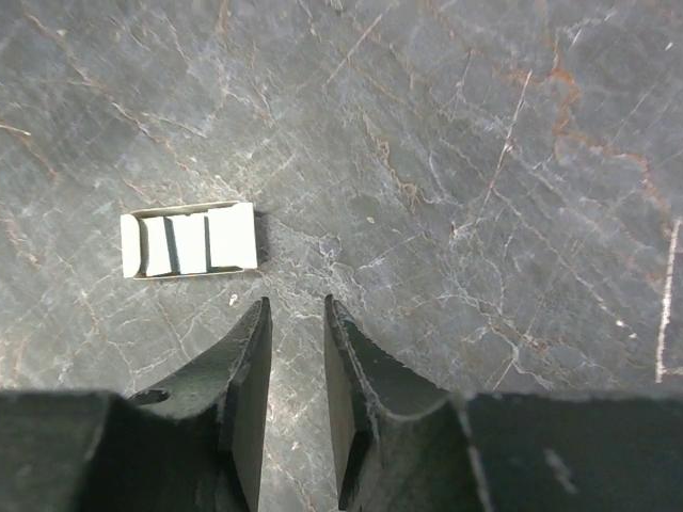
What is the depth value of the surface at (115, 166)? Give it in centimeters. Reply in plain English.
Somewhere near 22.3 cm.
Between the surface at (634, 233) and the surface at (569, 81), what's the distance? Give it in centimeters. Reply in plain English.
The distance is about 7.2 cm.
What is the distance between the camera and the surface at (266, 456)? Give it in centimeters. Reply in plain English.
It's roughly 21.1 cm from the lens.
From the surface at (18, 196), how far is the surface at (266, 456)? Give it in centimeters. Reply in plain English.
18.2 cm or so.
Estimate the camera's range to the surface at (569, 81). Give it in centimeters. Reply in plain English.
Close to 21.3 cm.
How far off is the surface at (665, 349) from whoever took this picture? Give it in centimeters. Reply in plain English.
Approximately 20.4 cm.
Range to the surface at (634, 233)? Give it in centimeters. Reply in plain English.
The surface at (634, 233) sits about 20.8 cm away.
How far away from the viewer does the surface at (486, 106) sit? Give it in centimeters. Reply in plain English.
About 21.5 cm from the camera.
